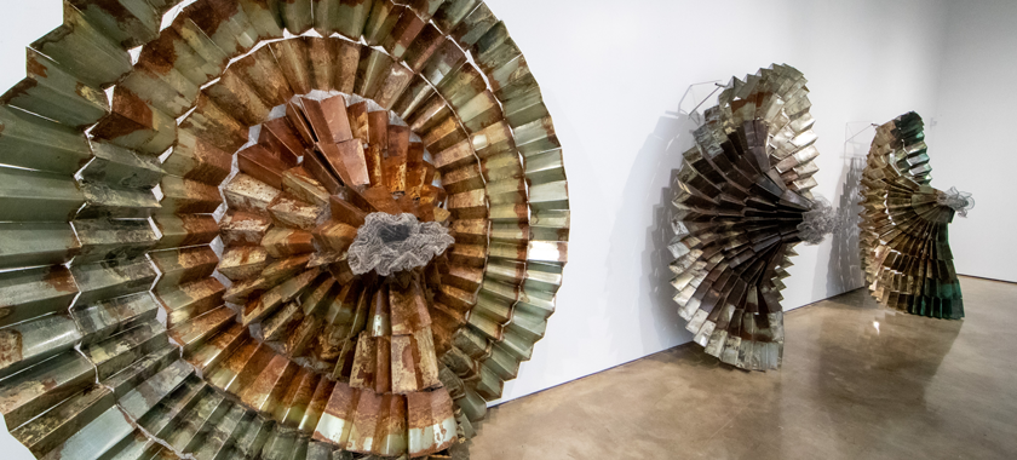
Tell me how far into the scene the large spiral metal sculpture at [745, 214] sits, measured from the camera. roughly 335.3 centimetres
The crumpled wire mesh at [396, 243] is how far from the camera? roughly 183.0 centimetres
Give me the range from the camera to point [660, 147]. roughly 347.4 centimetres
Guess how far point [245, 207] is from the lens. roughly 189.1 centimetres
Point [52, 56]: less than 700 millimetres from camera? no
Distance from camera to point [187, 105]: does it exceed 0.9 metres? yes
